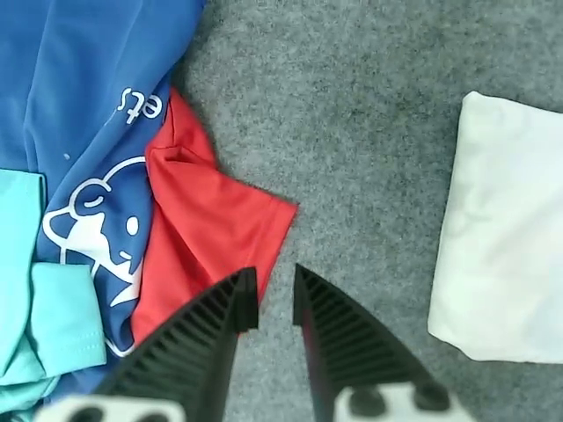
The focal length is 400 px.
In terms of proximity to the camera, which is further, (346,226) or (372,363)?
(346,226)

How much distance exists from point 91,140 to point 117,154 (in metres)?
0.016

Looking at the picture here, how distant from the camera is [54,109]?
0.750 ft

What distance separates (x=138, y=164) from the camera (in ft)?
0.800

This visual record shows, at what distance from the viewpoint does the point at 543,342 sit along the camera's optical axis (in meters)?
0.252

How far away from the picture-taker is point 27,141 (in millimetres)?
233

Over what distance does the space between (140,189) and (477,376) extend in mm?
247

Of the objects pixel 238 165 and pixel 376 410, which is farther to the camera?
pixel 238 165

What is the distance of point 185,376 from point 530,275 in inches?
9.54

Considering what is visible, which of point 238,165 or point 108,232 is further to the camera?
point 238,165

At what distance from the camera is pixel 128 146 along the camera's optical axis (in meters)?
0.240

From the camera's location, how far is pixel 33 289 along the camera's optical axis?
8.85 inches

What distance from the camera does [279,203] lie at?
0.830 ft

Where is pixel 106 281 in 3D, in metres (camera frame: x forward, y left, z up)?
(0.236, 0.103, -0.041)

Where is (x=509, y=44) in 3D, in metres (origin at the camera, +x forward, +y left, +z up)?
(0.247, -0.143, 0.104)

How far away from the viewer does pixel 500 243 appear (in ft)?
0.823

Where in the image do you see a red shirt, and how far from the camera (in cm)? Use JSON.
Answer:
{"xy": [211, 237], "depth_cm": 24.5}

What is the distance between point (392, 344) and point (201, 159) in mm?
182
